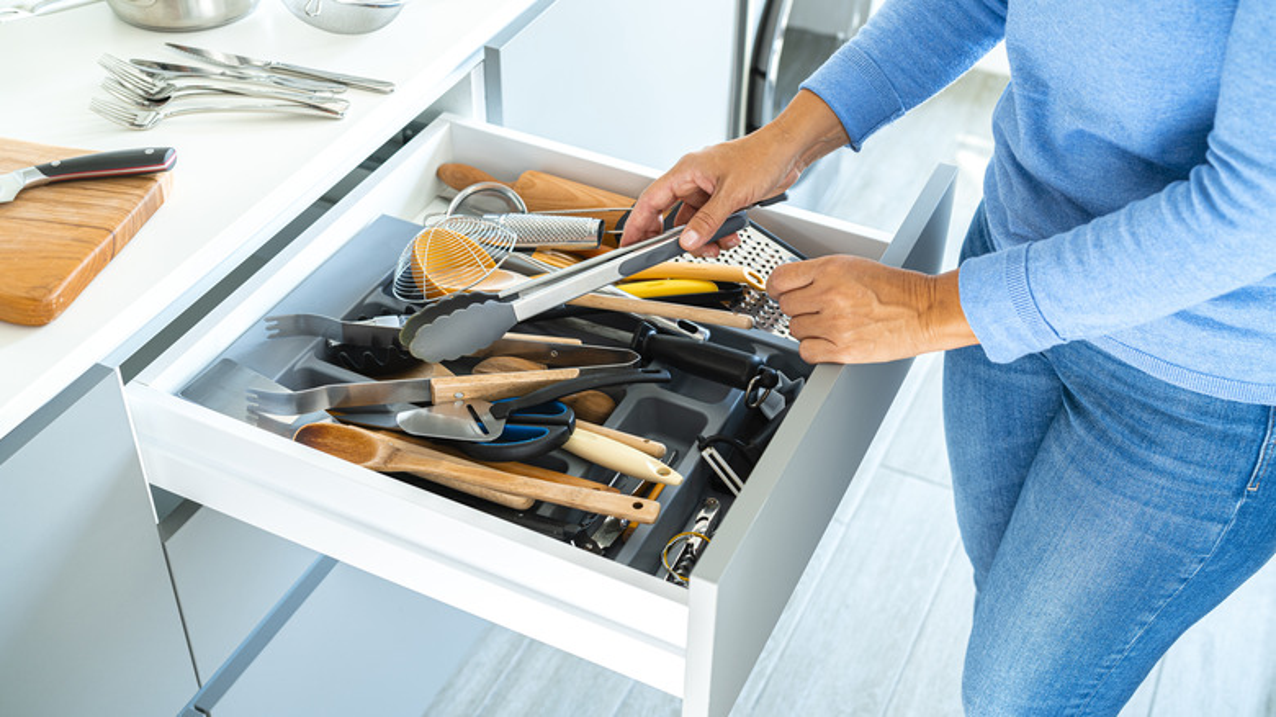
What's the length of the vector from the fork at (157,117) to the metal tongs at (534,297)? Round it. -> About 0.4 m.
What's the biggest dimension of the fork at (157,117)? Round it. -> About 0.2 m.
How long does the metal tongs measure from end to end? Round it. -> About 0.3 m.
